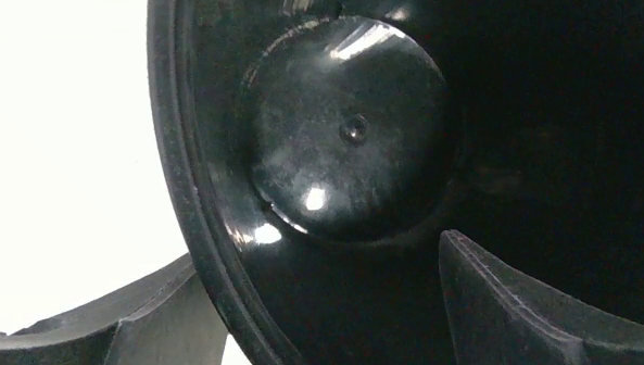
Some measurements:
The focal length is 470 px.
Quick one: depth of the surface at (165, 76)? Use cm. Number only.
9.6
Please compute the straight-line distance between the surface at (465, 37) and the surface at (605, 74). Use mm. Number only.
58
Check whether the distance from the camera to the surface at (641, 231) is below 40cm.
Yes
